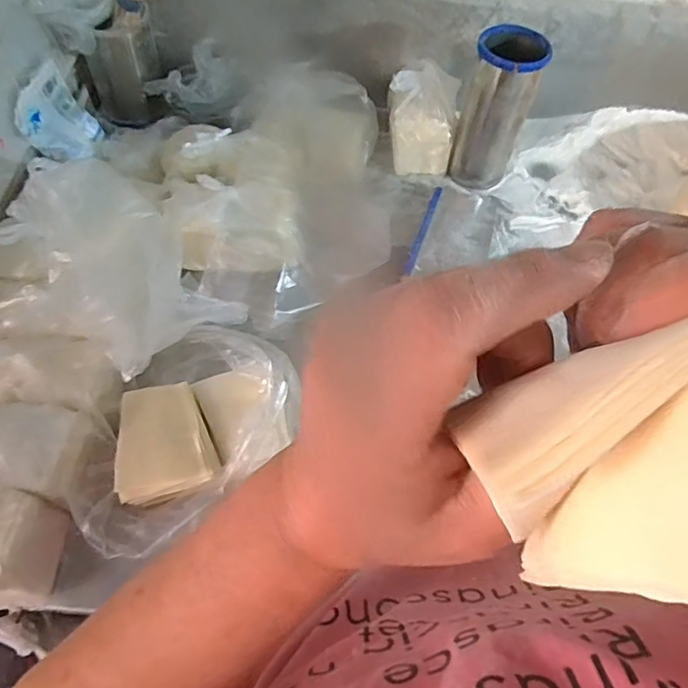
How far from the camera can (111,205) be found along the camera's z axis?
51.2 centimetres

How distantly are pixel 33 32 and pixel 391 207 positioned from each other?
0.52 meters

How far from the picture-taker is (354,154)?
2.690 feet

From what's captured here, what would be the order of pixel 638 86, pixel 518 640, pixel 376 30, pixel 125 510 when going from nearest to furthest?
pixel 518 640
pixel 125 510
pixel 376 30
pixel 638 86

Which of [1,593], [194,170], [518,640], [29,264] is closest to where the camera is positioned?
[518,640]

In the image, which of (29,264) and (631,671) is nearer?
(631,671)

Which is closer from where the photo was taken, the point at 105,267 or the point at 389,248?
the point at 105,267

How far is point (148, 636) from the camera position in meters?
0.21

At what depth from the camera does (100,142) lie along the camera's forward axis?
0.79 m

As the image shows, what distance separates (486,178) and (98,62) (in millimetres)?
598

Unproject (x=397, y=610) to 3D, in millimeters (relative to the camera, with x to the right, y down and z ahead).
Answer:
(30, 149, 315)

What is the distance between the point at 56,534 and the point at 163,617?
0.38 m

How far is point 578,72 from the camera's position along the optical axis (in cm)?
89.9

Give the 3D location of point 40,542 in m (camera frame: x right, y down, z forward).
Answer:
(-0.273, 0.178, 0.506)

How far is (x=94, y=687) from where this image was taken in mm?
213

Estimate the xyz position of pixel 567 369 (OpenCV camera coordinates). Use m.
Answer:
(0.054, 0.006, 0.135)

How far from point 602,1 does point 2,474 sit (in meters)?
0.94

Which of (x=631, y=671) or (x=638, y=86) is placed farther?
(x=638, y=86)

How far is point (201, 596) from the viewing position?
0.681 feet

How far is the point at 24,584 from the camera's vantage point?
1.587 feet

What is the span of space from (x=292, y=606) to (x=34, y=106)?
76.6cm

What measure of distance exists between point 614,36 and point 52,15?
31.07 inches

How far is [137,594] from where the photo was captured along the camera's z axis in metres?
0.22
